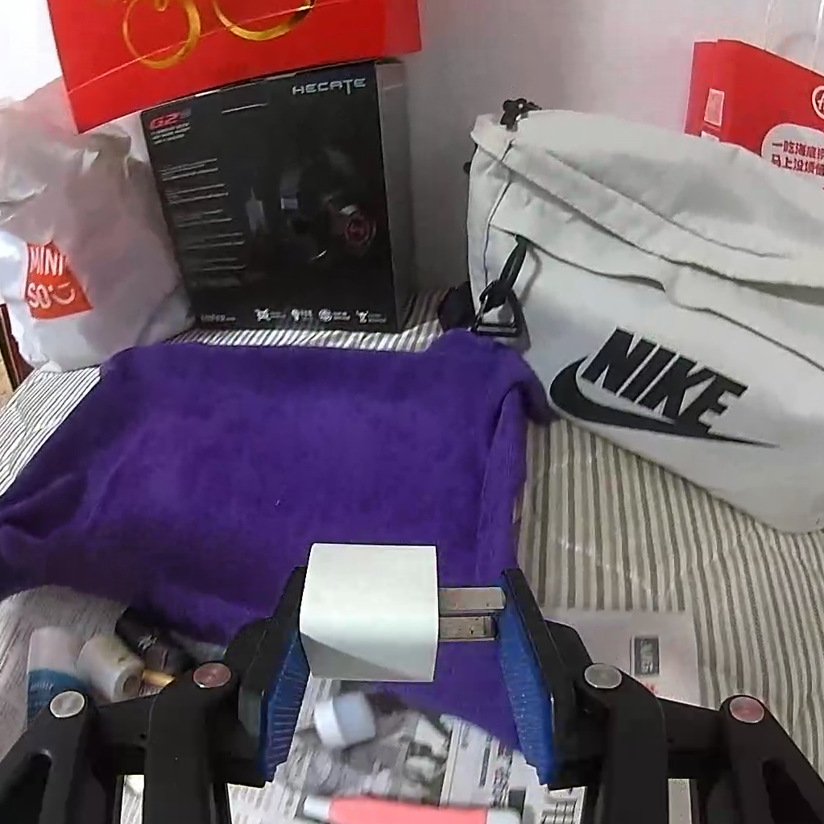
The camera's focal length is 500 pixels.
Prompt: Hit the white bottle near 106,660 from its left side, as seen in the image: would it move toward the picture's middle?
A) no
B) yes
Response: B

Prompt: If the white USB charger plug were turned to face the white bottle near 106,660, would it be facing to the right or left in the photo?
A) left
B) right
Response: A

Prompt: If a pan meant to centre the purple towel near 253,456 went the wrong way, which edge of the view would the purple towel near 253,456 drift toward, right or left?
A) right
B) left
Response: B

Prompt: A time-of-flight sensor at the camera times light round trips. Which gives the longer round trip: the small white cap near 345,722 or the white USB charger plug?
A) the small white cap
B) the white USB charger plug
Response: A

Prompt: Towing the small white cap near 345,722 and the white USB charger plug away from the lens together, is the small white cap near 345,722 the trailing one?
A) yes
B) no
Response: B

